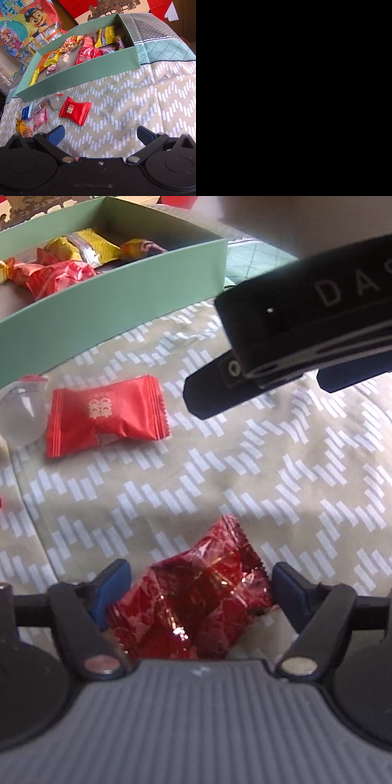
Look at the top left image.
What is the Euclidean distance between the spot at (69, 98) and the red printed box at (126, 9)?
47.6cm

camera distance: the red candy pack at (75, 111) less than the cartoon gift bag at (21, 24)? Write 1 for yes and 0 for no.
1

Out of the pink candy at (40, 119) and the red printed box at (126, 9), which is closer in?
the pink candy

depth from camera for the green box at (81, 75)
24.5cm

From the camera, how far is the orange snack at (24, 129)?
26.3cm

